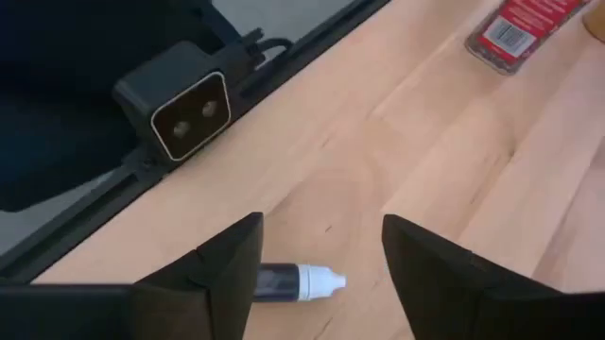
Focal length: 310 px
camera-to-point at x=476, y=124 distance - 0.220 metres
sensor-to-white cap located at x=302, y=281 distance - 0.147 metres
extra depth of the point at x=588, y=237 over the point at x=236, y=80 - 0.027 metres
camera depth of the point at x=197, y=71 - 0.141 metres
